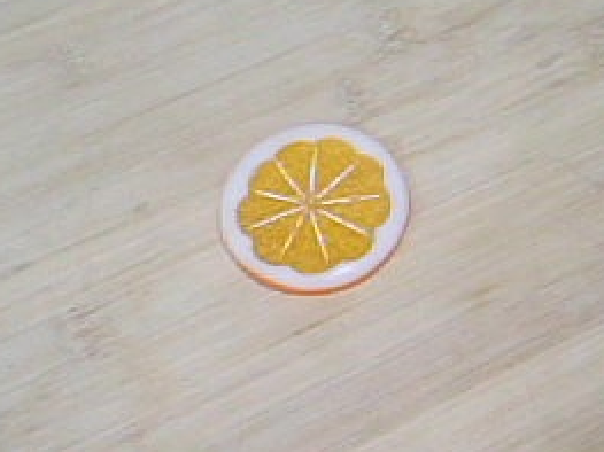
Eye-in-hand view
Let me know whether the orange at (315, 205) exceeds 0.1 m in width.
no

